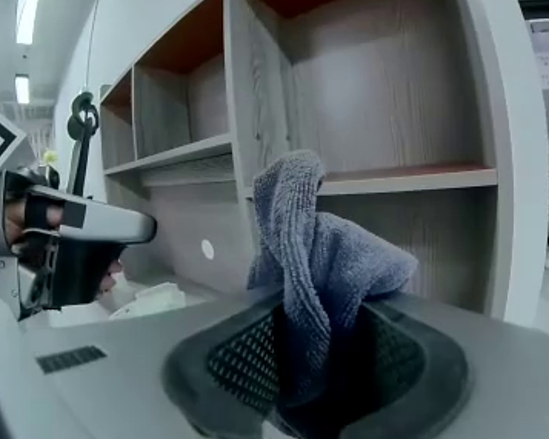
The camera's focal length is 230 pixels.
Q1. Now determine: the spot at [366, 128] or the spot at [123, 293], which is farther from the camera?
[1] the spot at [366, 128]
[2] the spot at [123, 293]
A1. 2

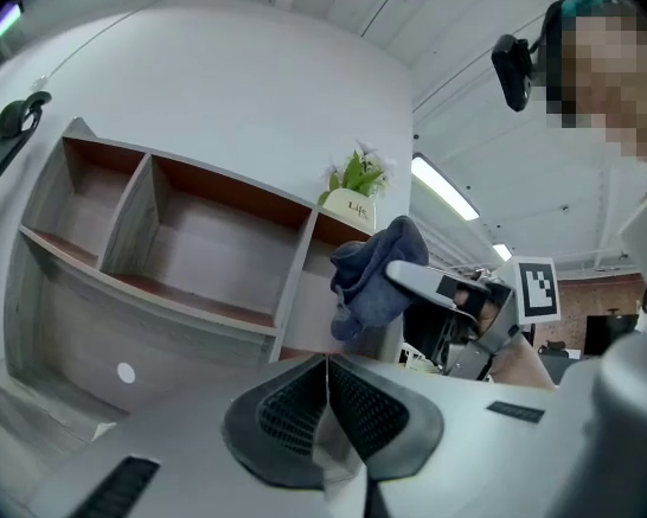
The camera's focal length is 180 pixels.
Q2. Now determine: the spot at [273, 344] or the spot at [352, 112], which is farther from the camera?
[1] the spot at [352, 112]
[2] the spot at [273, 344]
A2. 1

